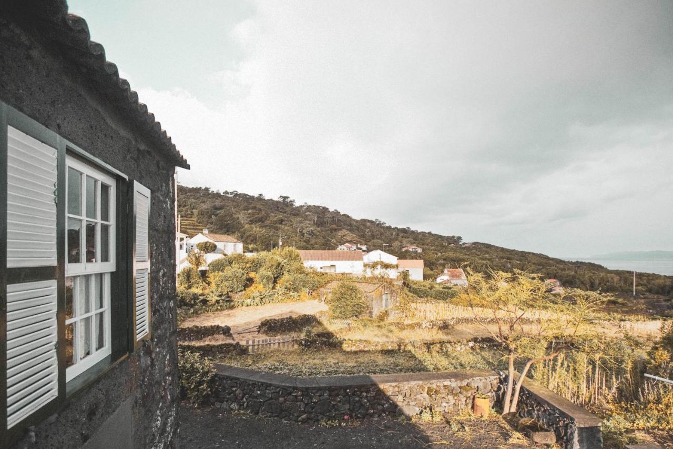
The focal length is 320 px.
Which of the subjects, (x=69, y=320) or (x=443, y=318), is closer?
(x=69, y=320)

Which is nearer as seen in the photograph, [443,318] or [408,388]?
[408,388]

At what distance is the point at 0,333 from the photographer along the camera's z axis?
4.59 ft

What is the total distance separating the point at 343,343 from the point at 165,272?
8.32 meters

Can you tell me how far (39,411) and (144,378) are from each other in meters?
1.75

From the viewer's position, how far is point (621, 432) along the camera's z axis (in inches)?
221

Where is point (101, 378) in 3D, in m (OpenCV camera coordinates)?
(-1.75, 1.14, 2.38)

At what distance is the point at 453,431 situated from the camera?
19.2ft

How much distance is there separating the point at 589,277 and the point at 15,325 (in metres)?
41.0

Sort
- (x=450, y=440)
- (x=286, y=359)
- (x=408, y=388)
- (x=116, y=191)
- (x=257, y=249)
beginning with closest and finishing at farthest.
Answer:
(x=116, y=191)
(x=450, y=440)
(x=408, y=388)
(x=286, y=359)
(x=257, y=249)

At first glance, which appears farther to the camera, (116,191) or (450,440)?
(450,440)

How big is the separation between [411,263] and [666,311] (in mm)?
25376

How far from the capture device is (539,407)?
230 inches

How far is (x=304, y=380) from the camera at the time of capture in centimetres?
646

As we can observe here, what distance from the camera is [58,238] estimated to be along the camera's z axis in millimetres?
1793

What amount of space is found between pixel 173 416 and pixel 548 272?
4117 cm

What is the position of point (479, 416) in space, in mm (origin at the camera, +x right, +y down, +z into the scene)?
(2872, 3861, 6465)

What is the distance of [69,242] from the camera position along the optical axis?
2.12m

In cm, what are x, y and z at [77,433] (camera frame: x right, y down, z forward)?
(-167, 135, 207)

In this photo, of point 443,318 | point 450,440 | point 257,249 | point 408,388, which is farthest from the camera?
point 257,249

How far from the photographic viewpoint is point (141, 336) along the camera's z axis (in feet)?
10.0

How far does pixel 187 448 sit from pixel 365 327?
9.64 metres

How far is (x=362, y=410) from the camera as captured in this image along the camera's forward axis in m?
6.36
